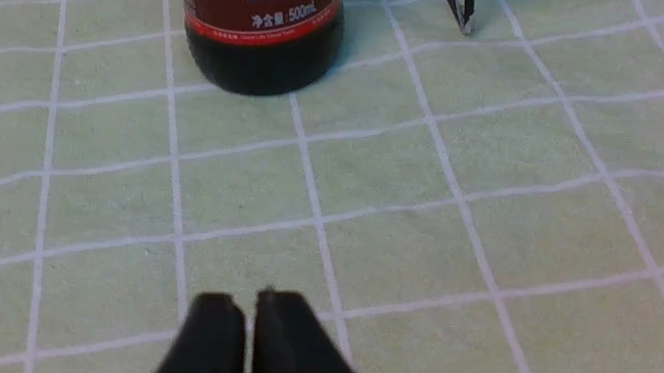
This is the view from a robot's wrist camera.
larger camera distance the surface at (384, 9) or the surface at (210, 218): the surface at (384, 9)
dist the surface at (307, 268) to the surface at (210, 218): 4.0 cm
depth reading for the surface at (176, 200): 32.1 cm
